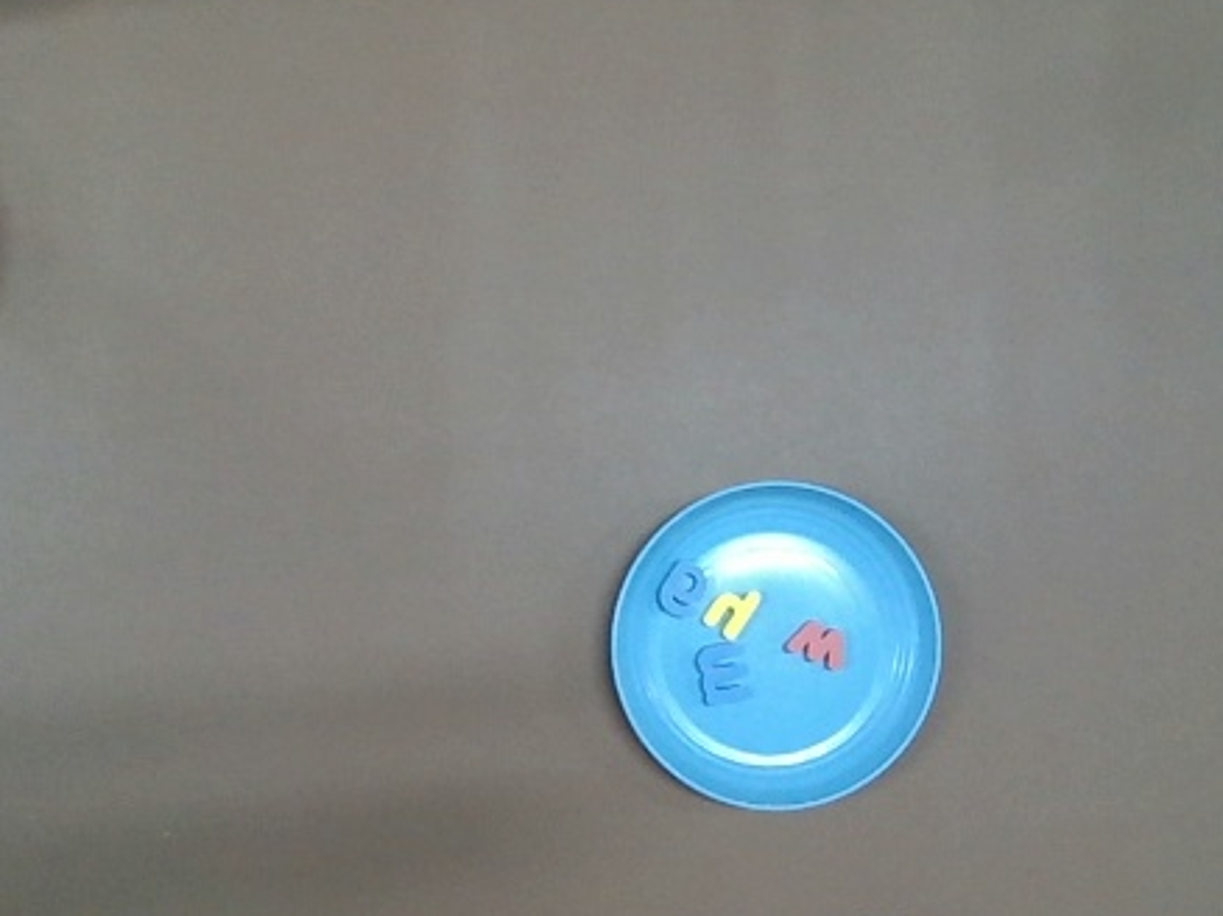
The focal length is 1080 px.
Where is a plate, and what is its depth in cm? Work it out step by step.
Position in the image: (774, 635)
Edge pixels: (612, 646), (939, 646)
Span in pixels = 939 - 612 = 327 px
True span ≈ 19.6 cm
Distance from the camera = focal length × true span / span in pixels = 1080 × 19.6 / 327 = 64.7 cm
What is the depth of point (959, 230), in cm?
66.4
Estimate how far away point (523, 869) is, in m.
0.670
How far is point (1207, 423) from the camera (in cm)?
66.6
